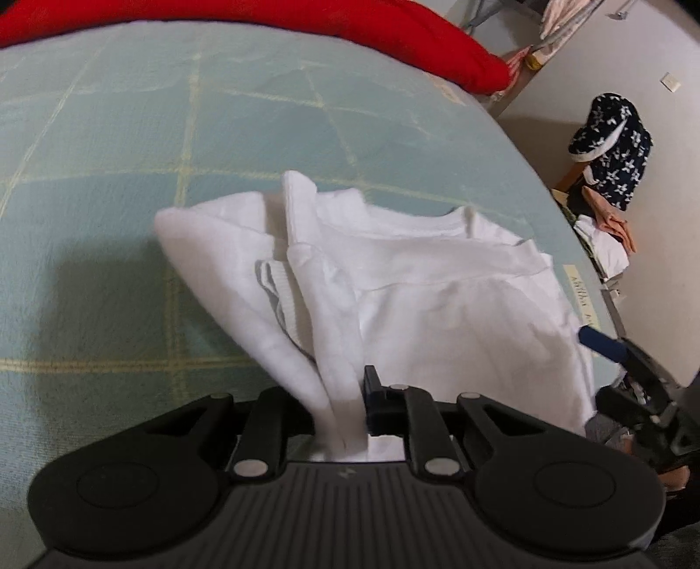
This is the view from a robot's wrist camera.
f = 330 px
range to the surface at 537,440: 65mm
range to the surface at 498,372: 222mm
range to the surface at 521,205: 476mm
